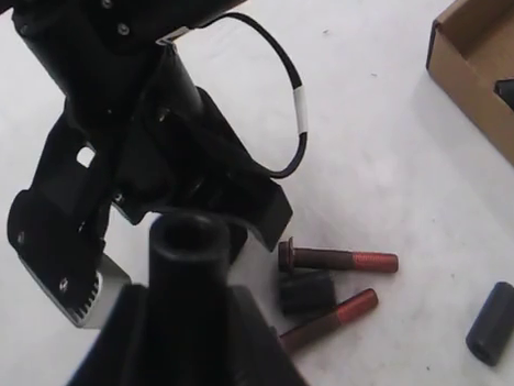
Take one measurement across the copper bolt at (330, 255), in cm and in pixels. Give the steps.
Real span ≈ 6.6 cm
Edges: (279, 255), (395, 255)
Span in pixels = 395 - 279 = 116 px
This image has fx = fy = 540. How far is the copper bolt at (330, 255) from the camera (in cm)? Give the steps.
Distance from the camera = focal length · real span / span in pixels = 540 · 6.6 / 116 = 30.7 cm
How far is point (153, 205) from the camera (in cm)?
25.6
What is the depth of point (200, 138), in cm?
23.7
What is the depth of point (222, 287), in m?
0.105
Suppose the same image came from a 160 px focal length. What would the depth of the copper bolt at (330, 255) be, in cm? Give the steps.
Distance from the camera = focal length · real span / span in pixels = 160 · 6.6 / 116 = 9.1 cm
